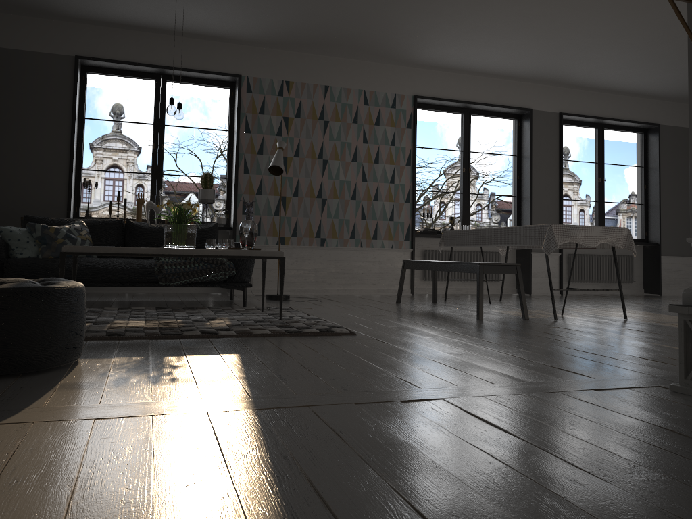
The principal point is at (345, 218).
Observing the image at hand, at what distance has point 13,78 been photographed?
6416 millimetres

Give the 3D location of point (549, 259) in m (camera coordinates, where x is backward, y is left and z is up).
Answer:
(-8.44, -2.88, -0.57)

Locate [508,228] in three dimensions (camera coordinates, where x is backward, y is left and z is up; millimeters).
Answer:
(-5461, -1485, -86)

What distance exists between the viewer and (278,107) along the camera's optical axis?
7317mm

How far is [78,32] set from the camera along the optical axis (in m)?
6.64

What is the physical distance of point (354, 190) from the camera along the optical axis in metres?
7.58

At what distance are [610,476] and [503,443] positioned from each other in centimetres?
29

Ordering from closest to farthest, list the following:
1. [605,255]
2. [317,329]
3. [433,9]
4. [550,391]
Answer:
[550,391] < [317,329] < [433,9] < [605,255]

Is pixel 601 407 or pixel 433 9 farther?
pixel 433 9

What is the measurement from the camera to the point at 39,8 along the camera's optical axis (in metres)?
6.27

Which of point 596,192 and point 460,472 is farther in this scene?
point 596,192

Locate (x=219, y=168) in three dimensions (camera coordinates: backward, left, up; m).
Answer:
(-37.69, 7.99, 3.15)

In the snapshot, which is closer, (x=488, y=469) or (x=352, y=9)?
(x=488, y=469)

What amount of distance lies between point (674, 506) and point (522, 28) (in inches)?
238

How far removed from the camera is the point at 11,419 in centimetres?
167

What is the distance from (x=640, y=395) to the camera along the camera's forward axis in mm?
2175

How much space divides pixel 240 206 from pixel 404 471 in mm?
5973

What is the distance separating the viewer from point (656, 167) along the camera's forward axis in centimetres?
916

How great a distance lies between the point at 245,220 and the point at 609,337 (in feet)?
8.61

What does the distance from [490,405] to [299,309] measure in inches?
135

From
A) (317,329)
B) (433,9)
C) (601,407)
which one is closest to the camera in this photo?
(601,407)

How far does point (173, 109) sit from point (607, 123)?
7.08 m

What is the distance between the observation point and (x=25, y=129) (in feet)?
21.1
